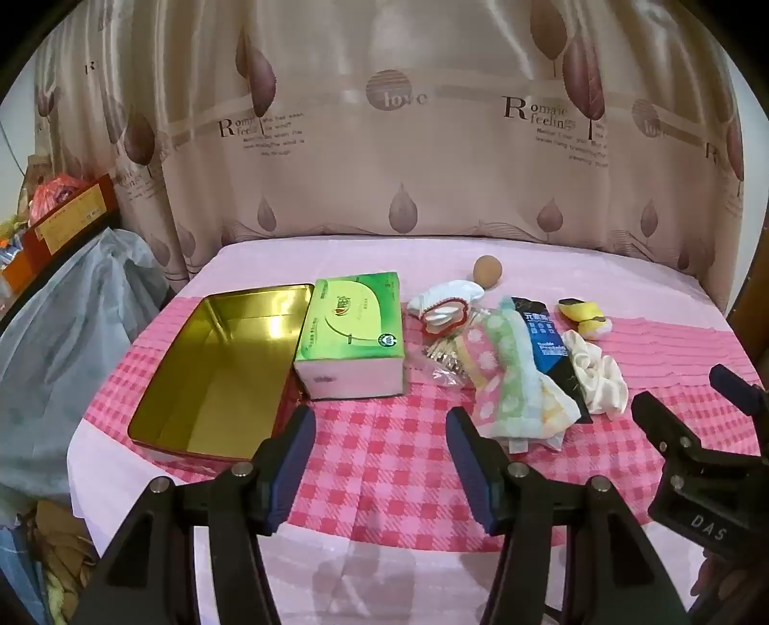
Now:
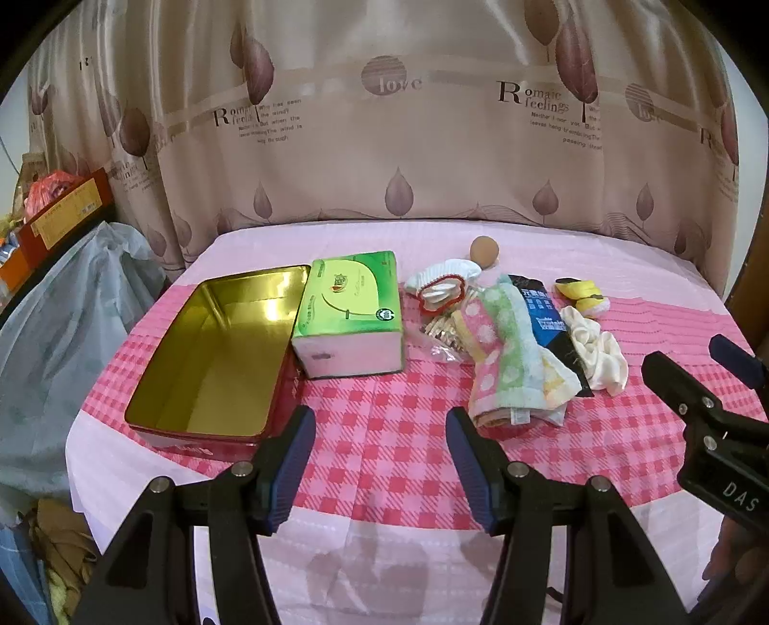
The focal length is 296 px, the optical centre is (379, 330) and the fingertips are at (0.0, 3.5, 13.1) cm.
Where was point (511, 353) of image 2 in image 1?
[511, 382]
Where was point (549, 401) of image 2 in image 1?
[547, 429]
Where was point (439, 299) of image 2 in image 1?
[441, 322]
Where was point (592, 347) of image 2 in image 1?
[592, 372]
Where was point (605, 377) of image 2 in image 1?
[605, 402]
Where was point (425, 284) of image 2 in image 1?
[428, 307]
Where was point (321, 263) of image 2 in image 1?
[324, 284]
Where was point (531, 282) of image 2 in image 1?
[533, 304]
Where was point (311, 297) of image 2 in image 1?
[314, 320]
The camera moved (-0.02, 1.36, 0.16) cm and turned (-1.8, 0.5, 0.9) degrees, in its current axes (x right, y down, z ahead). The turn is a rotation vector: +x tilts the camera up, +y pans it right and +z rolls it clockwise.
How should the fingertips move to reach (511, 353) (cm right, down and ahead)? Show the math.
Match in image 1: (511, 382)
Lens distortion: too large to triangulate
Estimated depth ~ 20.4 cm
Right of the camera ~ 9.9 cm
Down from the camera ~ 1.7 cm
From the fingertips = (right, down, depth) - fingertips = (9.9, 1.7, 20.4) - (0.0, 3.5, 13.1) = (9.9, -1.8, 7.3) cm
If I closed now, would that point be between the fingertips? no
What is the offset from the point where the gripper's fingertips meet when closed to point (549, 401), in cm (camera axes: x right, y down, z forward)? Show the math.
Match in image 1: (547, 429)
Lens distortion: too large to triangulate
Estimated depth ~ 19.1 cm
Right of the camera ~ 12.8 cm
Down from the camera ~ 5.3 cm
From the fingertips = (right, down, depth) - fingertips = (12.8, 5.3, 19.1) - (0.0, 3.5, 13.1) = (12.8, 1.8, 6.0) cm
If I closed now, would that point be between the fingertips? no
